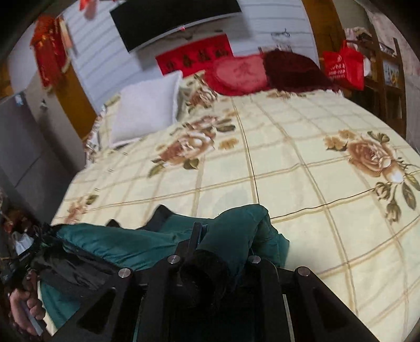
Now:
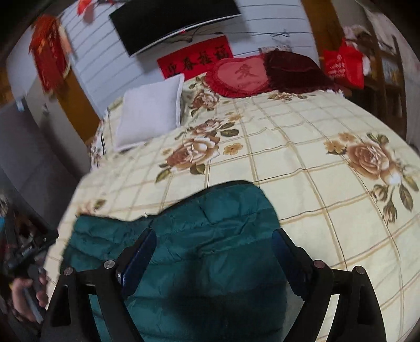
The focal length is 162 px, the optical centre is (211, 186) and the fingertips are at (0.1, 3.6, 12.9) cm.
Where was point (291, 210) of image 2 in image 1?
[289, 206]
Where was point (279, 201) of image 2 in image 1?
[276, 197]
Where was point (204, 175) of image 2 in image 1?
[197, 170]
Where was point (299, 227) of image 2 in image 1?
[298, 225]
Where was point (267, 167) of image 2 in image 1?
[264, 162]
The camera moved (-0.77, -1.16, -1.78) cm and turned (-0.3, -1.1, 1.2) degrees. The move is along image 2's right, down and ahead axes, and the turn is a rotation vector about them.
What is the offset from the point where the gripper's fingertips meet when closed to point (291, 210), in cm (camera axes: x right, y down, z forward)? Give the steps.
Match in image 1: (289, 206)
Lens distortion: small
Without the rotation = (289, 206) rotated by (0.3, 1.1, -1.2) degrees = (293, 204)
Shift in y = 204 − 210 = -6 px, too small to triangulate
Estimated depth ≈ 23.6 cm
Right of the camera ≈ 12.9 cm
Down from the camera ≈ 3.8 cm
From the fingertips = (right, down, depth) − fingertips = (12.9, 3.8, 23.6) − (0.1, 3.6, 12.9) = (12.8, 0.2, 10.7) cm
Is that point where the fingertips would close? no
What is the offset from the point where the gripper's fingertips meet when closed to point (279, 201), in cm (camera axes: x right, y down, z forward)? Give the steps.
Match in image 1: (276, 197)
Lens distortion: small
Without the rotation = (276, 197) rotated by (0.3, 1.1, -1.2) degrees = (280, 195)
Shift in y = 195 − 201 = -6 px, too small to triangulate
Estimated depth ≈ 25.6 cm
Right of the camera ≈ 11.5 cm
Down from the camera ≈ 2.5 cm
From the fingertips = (right, down, depth) − fingertips = (11.5, 2.5, 25.6) − (0.1, 3.6, 12.9) = (11.4, -1.1, 12.7) cm
Is that point where the fingertips would close? no
